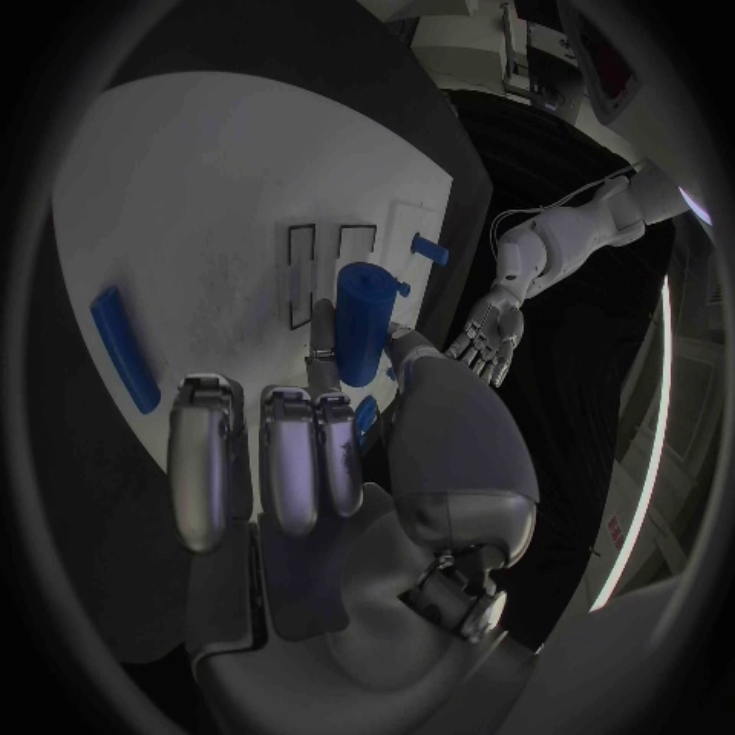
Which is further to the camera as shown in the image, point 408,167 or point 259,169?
point 408,167

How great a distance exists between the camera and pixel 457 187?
276mm

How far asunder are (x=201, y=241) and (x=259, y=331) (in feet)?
0.198

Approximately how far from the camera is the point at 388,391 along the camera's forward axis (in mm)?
407

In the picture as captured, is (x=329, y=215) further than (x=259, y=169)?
Yes

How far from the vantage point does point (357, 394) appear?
11.62 inches

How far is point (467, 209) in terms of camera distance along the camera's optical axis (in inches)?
14.10

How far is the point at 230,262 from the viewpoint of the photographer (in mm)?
92

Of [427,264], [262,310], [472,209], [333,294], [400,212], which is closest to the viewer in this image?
[262,310]

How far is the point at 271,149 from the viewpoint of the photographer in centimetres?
7.9

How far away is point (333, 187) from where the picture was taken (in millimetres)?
120

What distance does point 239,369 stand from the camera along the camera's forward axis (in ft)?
0.405

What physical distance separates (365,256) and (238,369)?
4.50 inches

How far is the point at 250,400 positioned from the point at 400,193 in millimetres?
202

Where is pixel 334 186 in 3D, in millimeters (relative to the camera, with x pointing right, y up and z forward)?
(-19, 99, 120)

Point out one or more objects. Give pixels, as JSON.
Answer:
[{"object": "blue cylinder", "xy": [362, 317]}, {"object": "blue bar", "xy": [124, 348]}]

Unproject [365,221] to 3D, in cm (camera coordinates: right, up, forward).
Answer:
(0.2, 9.8, 15.7)

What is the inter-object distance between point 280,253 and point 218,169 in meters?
0.055
